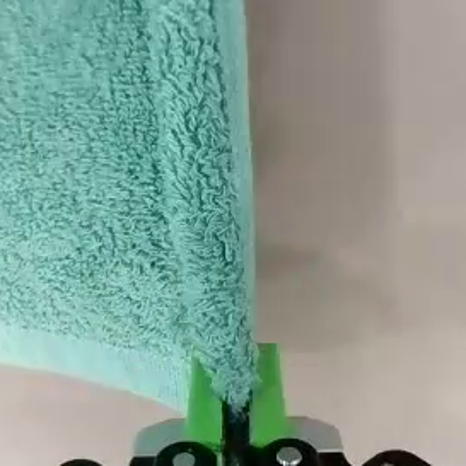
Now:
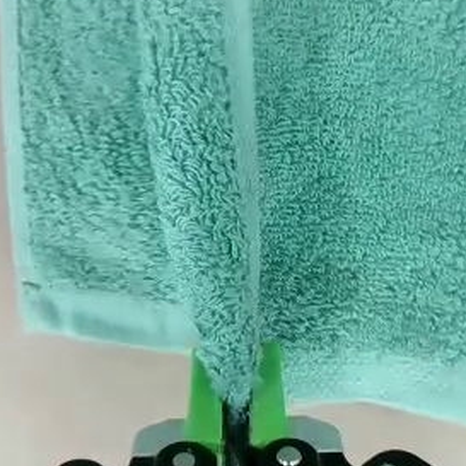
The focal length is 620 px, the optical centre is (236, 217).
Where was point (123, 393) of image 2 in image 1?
out of view
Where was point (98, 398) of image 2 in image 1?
out of view
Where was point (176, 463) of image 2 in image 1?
on the gripper
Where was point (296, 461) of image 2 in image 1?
on the gripper
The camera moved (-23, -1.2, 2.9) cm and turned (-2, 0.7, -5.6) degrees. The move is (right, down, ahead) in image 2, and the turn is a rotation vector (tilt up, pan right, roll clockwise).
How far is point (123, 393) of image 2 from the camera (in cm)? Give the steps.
Match in image 1: out of view, so can't triangulate
Depth by eye ≈ 20.1 cm
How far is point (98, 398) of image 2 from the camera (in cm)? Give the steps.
Match in image 1: out of view, so can't triangulate
Depth by eye ≈ 20.3 cm
